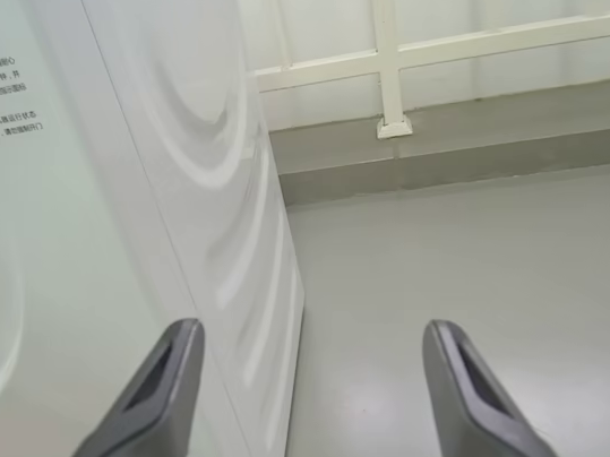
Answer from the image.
Checking: how far is pixel (179, 382) from my camera right now? (in centimeters) Digits only.
8.7
what is distance of pixel (569, 143) to the camera
(in centimeters) Digits only.
109.3
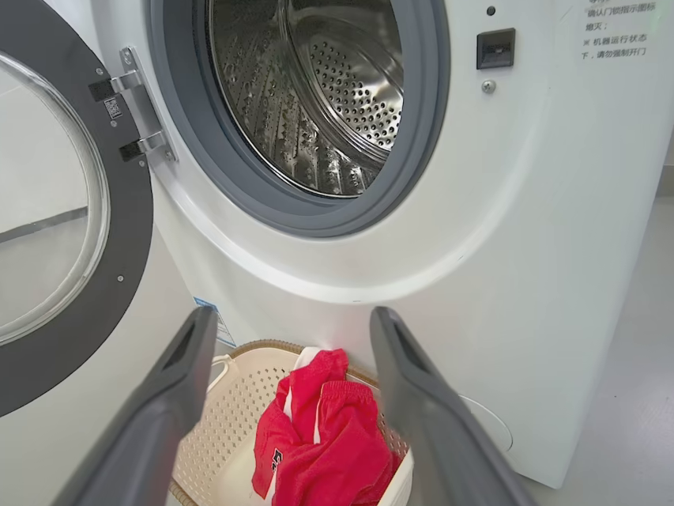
Checking: how far is pixel (463, 369) from my camera right now? (in centimeters) Digits only.
41.9
what is distance of pixel (334, 44) to the camera
(in centimeters) Digits only.
64.3
